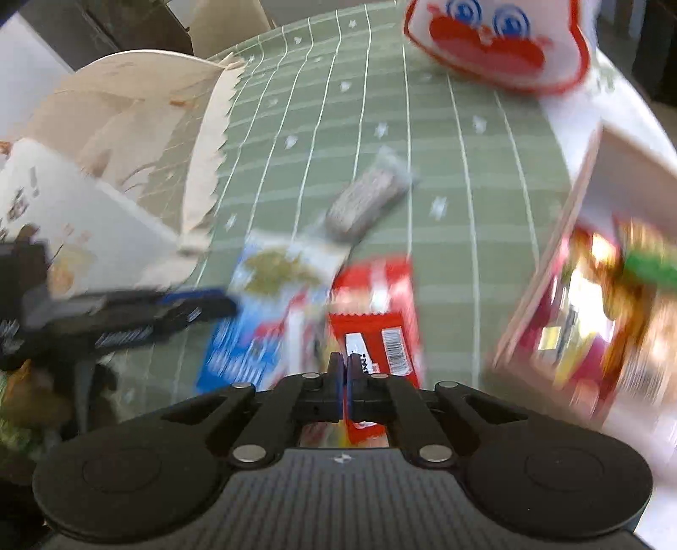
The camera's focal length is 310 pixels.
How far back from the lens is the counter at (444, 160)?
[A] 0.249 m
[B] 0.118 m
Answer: [A] 0.249 m
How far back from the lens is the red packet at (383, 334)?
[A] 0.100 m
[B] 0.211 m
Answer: [B] 0.211 m
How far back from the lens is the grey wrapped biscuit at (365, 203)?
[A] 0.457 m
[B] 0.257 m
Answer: [B] 0.257 m
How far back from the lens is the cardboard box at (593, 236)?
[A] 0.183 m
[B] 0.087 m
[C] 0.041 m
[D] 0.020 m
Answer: [A] 0.183 m
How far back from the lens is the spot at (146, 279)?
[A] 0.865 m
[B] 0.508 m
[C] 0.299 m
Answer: [C] 0.299 m
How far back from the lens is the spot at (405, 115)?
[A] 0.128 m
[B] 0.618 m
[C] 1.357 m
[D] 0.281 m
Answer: [D] 0.281 m
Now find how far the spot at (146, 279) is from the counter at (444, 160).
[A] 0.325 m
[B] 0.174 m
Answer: [A] 0.325 m
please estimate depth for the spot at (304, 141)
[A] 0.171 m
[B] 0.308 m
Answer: [B] 0.308 m
